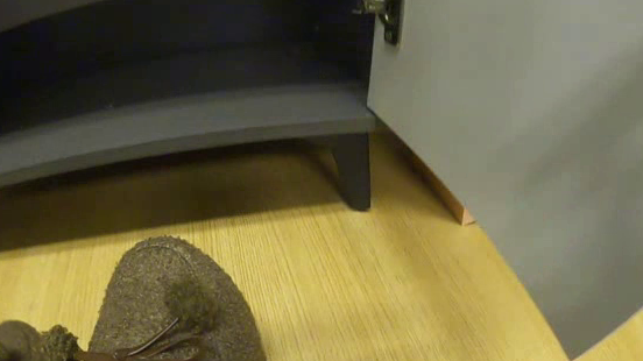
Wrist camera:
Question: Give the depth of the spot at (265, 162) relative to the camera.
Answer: 46.3cm

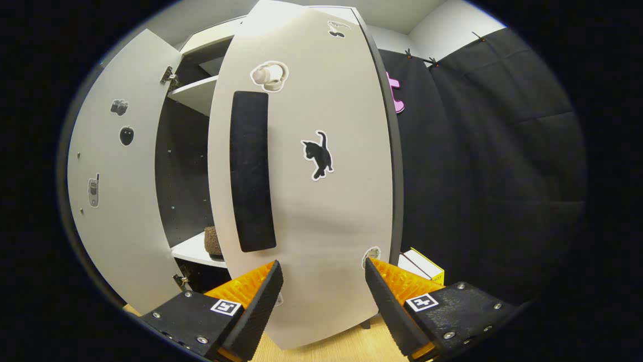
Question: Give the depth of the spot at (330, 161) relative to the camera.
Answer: 23.2cm

